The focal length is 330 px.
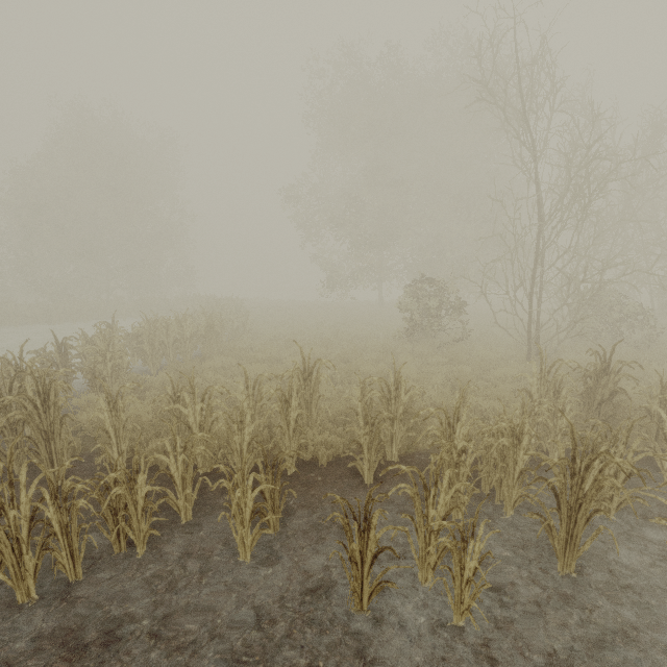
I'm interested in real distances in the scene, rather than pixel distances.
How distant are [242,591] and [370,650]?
144cm

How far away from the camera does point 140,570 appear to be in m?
3.85

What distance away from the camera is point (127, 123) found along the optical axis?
3219 centimetres

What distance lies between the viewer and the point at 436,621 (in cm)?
326

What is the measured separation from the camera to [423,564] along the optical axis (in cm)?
358

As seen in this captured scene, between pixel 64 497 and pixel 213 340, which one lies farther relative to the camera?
pixel 213 340

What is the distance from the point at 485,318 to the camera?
20.0 metres

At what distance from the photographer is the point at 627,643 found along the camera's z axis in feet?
10.0

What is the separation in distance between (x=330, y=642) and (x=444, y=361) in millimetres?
8595

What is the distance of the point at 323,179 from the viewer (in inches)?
1121

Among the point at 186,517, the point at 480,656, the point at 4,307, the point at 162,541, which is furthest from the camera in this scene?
the point at 4,307

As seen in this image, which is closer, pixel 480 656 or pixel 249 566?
pixel 480 656

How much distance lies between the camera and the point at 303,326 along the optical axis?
722 inches

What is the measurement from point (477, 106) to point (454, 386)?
1973 cm

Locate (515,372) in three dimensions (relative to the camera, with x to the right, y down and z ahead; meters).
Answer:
(4.99, 1.07, 9.15)

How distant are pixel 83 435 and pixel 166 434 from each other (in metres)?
2.34

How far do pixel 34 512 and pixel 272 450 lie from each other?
11.4ft

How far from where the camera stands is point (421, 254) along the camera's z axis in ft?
75.2

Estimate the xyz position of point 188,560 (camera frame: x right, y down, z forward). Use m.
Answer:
(-1.74, 2.71, 3.98)

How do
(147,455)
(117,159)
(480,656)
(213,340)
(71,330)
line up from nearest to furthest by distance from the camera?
(480,656) < (147,455) < (213,340) < (71,330) < (117,159)

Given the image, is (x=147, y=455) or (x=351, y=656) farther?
(x=147, y=455)

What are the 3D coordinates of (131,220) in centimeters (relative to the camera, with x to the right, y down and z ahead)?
(-1675, -939, 2770)
